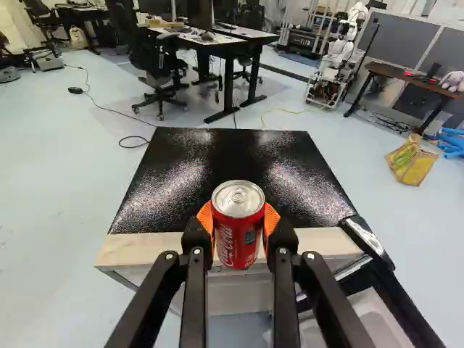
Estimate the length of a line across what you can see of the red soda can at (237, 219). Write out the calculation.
Real size ≈ 10.6 cm
Edges: (237, 180), (237, 267)
Size in the image = 267 - 180 = 87 px
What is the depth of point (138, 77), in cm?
281.1
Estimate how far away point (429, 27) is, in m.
1.94
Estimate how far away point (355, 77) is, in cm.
261.7
